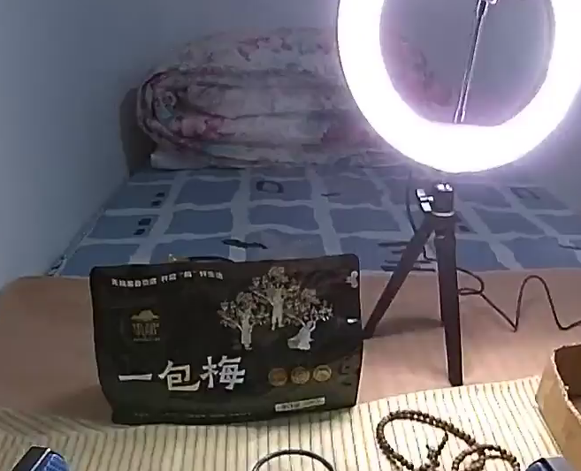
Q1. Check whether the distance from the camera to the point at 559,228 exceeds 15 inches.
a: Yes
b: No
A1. a

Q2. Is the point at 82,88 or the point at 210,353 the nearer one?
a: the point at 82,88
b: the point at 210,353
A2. b

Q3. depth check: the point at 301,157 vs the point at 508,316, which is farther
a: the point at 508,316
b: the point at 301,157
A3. b

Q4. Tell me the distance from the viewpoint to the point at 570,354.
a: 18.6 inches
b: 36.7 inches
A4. a

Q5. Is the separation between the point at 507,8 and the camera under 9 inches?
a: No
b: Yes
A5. a

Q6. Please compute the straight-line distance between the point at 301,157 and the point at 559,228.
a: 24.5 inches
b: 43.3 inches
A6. a

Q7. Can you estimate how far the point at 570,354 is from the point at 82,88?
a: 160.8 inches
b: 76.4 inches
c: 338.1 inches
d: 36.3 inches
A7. d

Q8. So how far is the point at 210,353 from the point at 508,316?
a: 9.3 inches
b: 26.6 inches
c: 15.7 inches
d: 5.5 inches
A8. c

